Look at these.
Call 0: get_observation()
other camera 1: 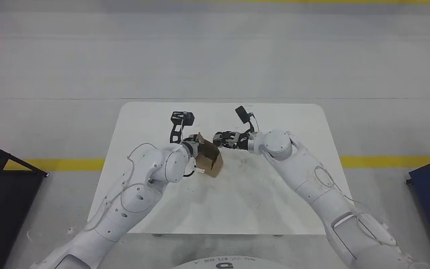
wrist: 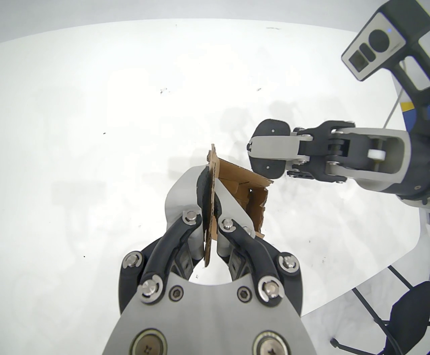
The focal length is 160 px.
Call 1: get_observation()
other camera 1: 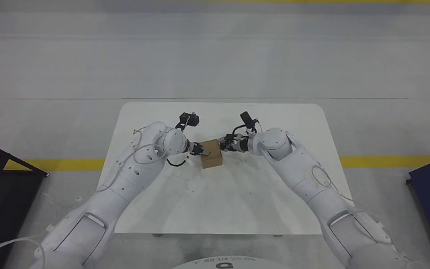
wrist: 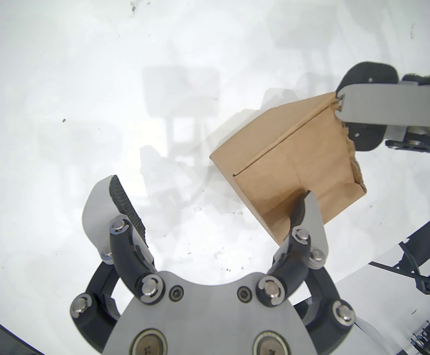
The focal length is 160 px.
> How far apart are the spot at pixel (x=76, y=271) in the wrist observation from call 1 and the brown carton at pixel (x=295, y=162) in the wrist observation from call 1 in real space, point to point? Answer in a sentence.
The spot at pixel (x=76, y=271) in the wrist observation from call 1 and the brown carton at pixel (x=295, y=162) in the wrist observation from call 1 are 25.7 centimetres apart.
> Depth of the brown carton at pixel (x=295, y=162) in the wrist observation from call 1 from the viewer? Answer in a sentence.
In camera coordinates, the brown carton at pixel (x=295, y=162) in the wrist observation from call 1 has a depth of 9.7 centimetres.
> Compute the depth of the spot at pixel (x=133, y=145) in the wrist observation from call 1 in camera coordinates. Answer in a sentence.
Seen from the camera, the spot at pixel (x=133, y=145) in the wrist observation from call 1 lies at a depth of 15.0 centimetres.
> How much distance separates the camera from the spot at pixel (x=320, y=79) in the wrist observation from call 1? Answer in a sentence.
From the lens, the spot at pixel (x=320, y=79) in the wrist observation from call 1 is about 16.3 centimetres away.
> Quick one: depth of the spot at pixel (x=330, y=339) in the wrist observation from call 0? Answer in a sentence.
The camera depth at the spot at pixel (x=330, y=339) in the wrist observation from call 0 is 111.4 centimetres.
